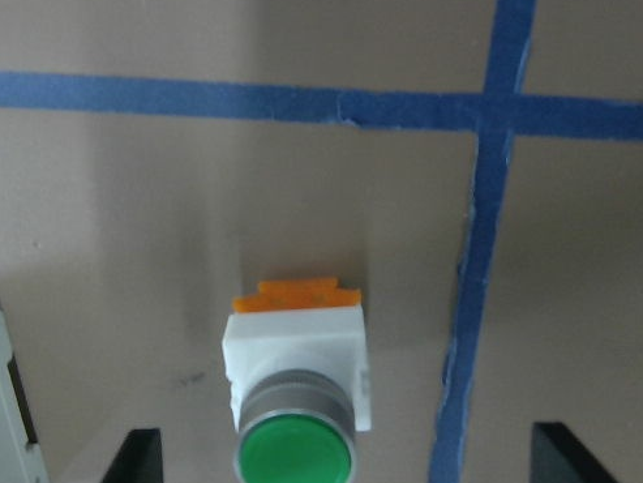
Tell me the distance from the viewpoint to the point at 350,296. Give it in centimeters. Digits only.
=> 17.3
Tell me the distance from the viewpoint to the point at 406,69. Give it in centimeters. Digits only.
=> 15.8
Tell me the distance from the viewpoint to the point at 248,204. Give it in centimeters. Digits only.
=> 17.3
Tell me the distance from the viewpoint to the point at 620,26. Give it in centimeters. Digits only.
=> 15.3
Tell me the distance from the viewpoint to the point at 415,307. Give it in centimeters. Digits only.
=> 18.6
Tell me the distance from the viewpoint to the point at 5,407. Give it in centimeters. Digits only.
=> 19.1
